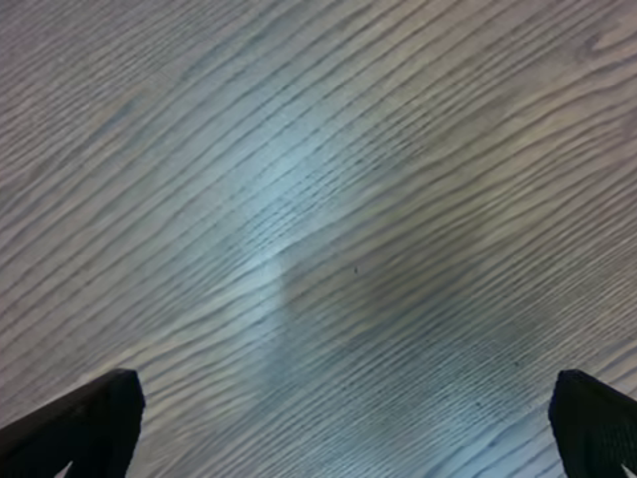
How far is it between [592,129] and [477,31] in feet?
0.296

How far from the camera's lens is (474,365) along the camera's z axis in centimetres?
25.7

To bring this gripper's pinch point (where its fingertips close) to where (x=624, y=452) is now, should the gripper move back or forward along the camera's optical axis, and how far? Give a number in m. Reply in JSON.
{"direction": "back", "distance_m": 0.027}

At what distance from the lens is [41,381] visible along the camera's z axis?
26.9 cm

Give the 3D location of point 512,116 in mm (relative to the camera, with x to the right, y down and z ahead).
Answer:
(115, -73, 248)

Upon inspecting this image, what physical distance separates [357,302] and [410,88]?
0.427 feet

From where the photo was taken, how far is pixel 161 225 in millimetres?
261

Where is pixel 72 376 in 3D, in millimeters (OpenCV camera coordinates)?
(-149, 84, 268)

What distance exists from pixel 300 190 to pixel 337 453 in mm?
162

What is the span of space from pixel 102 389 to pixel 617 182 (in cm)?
28.2

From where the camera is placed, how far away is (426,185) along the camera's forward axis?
0.828ft

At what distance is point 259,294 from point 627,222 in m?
0.225

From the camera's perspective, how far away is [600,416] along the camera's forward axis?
74 millimetres

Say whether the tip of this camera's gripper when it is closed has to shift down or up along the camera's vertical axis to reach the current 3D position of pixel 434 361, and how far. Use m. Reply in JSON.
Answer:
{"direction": "down", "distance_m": 0.040}

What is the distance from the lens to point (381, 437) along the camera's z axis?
0.858 ft

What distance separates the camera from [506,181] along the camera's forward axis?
250 millimetres

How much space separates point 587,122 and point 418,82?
0.104m

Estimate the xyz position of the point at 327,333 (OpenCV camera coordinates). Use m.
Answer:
(0.006, 0.057, 0.260)

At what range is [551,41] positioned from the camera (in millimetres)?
245

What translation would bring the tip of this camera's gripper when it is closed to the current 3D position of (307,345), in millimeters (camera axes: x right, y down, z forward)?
(-11, 30, 166)

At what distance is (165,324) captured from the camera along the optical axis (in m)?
0.264

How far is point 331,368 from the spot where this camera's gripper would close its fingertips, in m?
0.172
